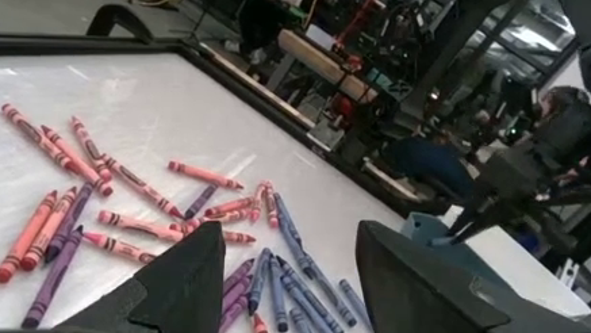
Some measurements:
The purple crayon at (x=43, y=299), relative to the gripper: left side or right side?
Left.
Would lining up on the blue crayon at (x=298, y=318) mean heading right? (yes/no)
Yes.
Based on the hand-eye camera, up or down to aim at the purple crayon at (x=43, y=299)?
Down.
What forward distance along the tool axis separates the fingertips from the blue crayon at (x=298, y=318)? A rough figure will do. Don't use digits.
Seven inches.
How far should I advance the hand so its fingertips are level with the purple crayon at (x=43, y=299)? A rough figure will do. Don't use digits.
Four inches.
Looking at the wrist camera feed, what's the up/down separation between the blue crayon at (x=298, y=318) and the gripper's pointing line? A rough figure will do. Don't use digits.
Down: seven inches.
